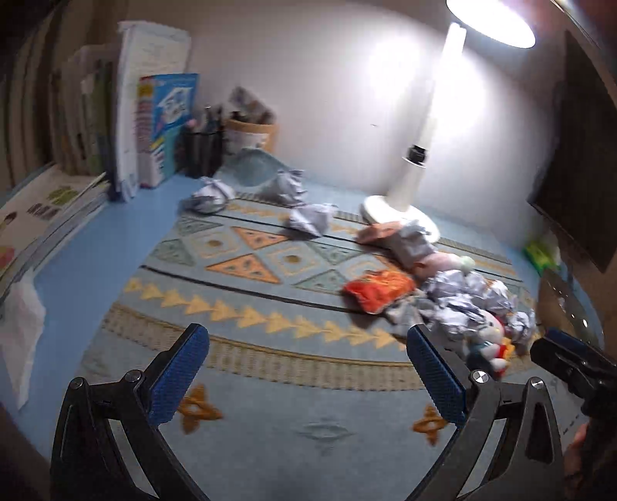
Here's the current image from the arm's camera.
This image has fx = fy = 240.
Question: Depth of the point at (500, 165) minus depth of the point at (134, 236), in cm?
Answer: 13.3

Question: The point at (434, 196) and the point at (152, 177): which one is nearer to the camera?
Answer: point at (152, 177)

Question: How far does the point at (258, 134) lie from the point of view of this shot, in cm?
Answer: 34.8

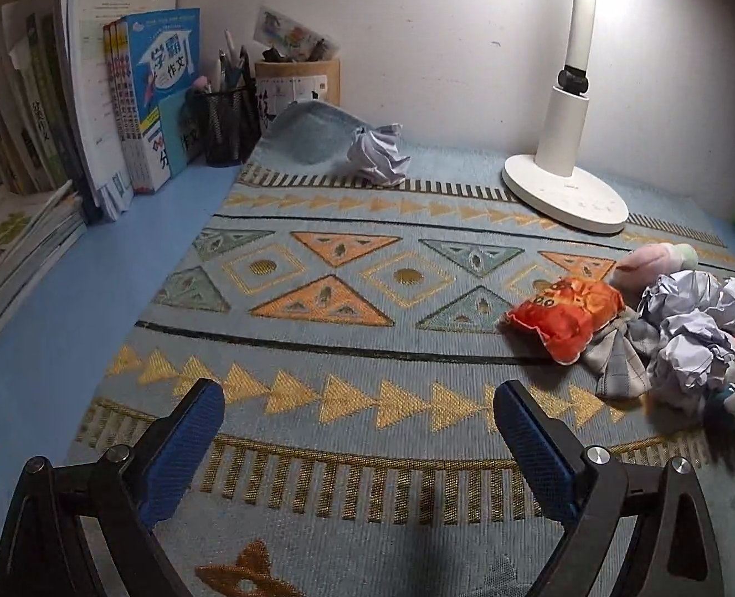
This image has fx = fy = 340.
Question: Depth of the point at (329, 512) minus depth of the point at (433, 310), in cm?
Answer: -8.1

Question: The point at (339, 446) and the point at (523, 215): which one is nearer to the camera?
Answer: point at (339, 446)

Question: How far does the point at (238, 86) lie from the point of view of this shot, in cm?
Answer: 29.6

